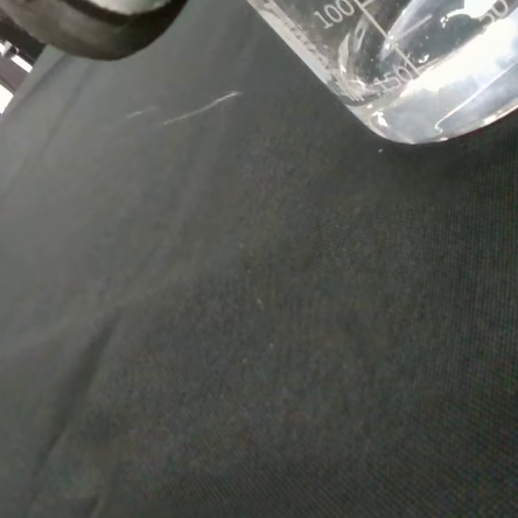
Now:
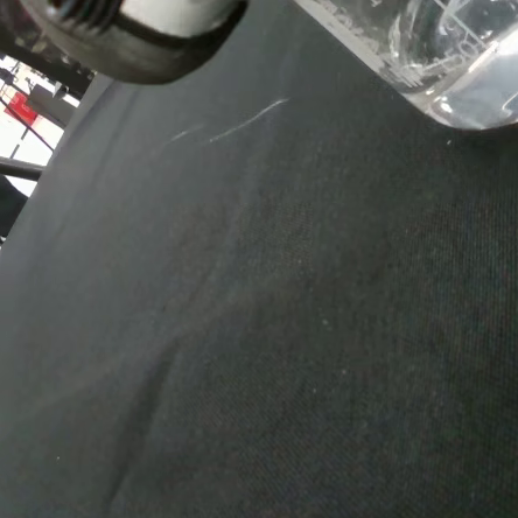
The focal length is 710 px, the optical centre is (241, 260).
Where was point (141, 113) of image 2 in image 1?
[97, 88]
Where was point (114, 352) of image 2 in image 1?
[58, 318]
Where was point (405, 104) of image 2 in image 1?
[348, 113]
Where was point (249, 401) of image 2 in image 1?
[184, 368]
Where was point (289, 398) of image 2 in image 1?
[222, 366]
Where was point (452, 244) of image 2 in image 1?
[373, 240]
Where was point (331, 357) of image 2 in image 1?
[262, 332]
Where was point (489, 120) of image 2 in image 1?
[418, 137]
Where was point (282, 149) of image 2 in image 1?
[233, 140]
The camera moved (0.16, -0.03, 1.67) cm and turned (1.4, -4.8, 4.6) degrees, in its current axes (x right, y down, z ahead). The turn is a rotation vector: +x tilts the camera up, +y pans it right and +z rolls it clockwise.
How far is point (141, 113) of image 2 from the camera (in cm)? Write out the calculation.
Match in image 1: (97, 88)
Lens distortion: small
Corrected for the turn = (97, 88) rotated by (-1.4, 4.8, -4.6) degrees = (146, 118)
Parallax in x = 146 - 141 = 5 px, too small to triangulate
Depth: about 45.5 cm
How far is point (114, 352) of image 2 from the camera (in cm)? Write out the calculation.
Match in image 1: (58, 318)
Lens distortion: small
Corrected for the turn = (58, 318) rotated by (-1.4, 4.8, -4.6) degrees = (126, 346)
Parallax in x = 126 - 114 = 12 px
Pixels from centre = 126 - 241 = -115 px
Depth = (focal length * move right - pixels from centre * move ahead) / parallax = (710 * 0.16 - (-115) * 1.67) / 12 = (113.6 - (-192.05)) / 12 = 305.65 / 12 = 25.5 cm
